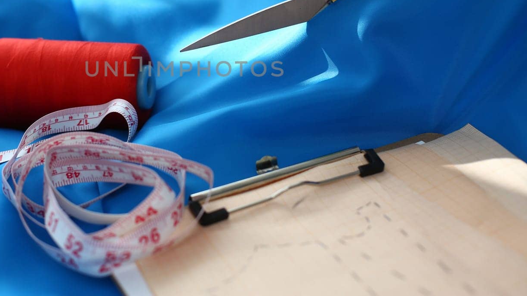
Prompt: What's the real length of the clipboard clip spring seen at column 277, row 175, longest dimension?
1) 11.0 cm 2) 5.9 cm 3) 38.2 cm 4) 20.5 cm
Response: 1

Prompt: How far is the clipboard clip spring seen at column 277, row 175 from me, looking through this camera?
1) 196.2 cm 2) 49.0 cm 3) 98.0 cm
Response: 2

